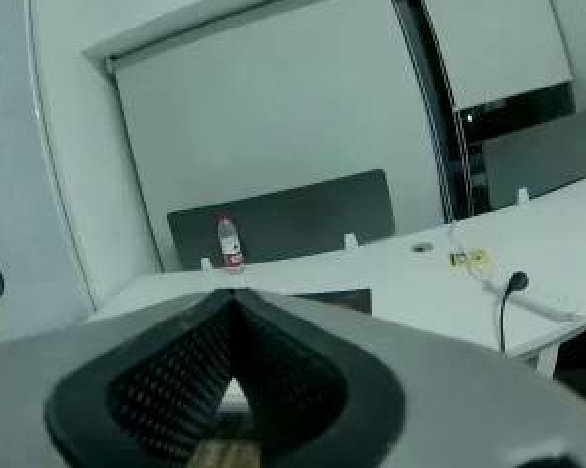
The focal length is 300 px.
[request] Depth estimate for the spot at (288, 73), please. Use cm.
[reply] 105.1 centimetres
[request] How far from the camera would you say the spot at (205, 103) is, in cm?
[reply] 110.1 centimetres
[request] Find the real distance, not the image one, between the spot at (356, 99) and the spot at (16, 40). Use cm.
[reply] 132.7 centimetres
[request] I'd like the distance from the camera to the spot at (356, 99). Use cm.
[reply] 107.4 centimetres
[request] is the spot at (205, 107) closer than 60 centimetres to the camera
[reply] no
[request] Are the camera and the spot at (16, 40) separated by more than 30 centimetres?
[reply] yes
